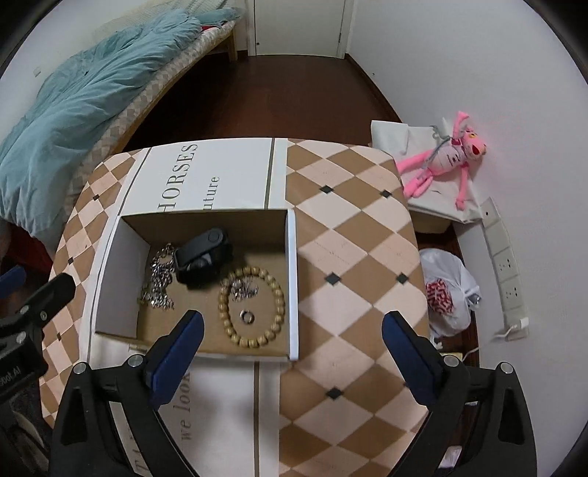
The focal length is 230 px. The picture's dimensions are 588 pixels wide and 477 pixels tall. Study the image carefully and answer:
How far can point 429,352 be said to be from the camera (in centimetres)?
7.0

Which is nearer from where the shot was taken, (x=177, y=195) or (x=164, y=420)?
(x=164, y=420)

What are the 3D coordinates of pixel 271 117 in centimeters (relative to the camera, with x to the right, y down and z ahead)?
(-11.1, -70.3, 105.4)

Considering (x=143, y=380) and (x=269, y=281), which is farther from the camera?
(x=269, y=281)

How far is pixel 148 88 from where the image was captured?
1.572ft

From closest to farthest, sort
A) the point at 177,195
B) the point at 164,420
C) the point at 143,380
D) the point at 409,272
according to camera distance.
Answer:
the point at 143,380, the point at 164,420, the point at 409,272, the point at 177,195

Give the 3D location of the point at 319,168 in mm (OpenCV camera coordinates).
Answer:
(38, -113, 302)

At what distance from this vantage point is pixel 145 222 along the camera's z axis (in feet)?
0.63

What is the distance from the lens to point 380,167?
1.017 feet

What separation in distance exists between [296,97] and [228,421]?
1.48 metres

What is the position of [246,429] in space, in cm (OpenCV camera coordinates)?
(-4.5, 17.6, 16.6)

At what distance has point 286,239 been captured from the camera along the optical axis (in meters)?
0.20

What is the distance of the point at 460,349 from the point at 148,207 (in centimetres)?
94.2

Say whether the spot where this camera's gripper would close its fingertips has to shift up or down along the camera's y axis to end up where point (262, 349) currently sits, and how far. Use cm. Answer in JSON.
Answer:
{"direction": "down", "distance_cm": 5.8}

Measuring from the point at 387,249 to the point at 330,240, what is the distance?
70 mm

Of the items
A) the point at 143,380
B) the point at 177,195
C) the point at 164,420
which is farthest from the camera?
the point at 177,195

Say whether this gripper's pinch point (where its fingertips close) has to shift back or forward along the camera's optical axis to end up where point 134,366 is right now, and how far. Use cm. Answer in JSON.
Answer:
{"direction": "back", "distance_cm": 6.9}

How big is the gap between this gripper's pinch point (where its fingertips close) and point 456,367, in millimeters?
92

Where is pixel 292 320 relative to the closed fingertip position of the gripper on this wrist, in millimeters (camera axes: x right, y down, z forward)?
(-1, 11, 20)

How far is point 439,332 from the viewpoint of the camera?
0.58 m

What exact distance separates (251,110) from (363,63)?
1.10 m

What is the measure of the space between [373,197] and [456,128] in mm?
583

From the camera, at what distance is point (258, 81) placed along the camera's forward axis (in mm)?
1267

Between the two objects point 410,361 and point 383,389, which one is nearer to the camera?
point 410,361

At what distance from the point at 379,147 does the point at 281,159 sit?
57.3 cm

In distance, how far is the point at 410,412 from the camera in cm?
17.2

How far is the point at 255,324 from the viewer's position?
21.1 cm
